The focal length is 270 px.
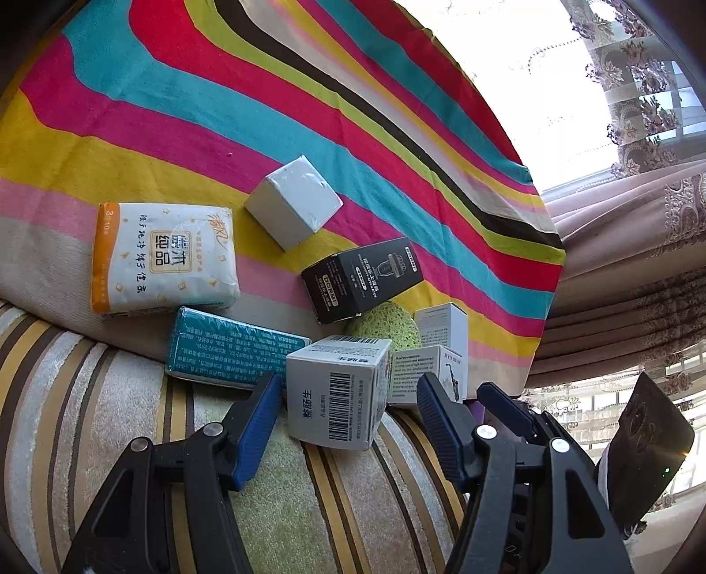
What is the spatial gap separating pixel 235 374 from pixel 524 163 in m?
0.88

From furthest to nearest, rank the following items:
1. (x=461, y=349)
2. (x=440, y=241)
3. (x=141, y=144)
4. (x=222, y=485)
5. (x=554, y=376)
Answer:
(x=554, y=376) → (x=440, y=241) → (x=461, y=349) → (x=141, y=144) → (x=222, y=485)

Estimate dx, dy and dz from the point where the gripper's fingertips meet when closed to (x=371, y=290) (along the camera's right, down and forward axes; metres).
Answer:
(0.015, -0.044, 0.035)

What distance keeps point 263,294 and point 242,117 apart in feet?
0.49

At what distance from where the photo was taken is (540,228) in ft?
1.70

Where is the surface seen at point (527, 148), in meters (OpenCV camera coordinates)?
(0.501, -0.440, 0.543)

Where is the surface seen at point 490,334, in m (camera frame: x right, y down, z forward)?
(0.226, 0.047, 0.392)

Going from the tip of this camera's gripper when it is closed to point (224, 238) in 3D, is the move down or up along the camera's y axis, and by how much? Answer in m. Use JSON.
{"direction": "up", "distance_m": 0.068}

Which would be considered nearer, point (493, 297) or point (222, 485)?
point (222, 485)

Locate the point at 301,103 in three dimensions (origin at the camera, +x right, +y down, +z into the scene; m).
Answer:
(-0.048, -0.206, 0.220)

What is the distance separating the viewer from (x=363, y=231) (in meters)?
0.23

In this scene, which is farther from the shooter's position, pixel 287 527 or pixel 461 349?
pixel 461 349

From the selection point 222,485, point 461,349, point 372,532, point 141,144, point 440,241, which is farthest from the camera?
point 440,241

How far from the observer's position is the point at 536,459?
6.1 cm

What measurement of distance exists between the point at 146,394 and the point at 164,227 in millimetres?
74

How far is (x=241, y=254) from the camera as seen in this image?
6.09 inches

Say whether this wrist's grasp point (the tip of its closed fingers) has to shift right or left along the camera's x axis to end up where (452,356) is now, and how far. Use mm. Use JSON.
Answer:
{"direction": "right", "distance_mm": 74}

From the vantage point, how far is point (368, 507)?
0.10 meters

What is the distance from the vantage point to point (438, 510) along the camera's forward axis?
4.73 inches

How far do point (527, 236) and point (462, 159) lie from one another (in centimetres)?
23.2

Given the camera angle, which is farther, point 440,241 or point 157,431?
point 440,241

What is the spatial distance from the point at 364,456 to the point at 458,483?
77mm

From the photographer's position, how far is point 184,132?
0.14 meters

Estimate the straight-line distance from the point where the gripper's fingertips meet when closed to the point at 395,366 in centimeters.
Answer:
7.1

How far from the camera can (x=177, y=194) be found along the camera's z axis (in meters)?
0.13

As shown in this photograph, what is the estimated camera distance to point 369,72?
1.167ft

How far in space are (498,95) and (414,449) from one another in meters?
0.73
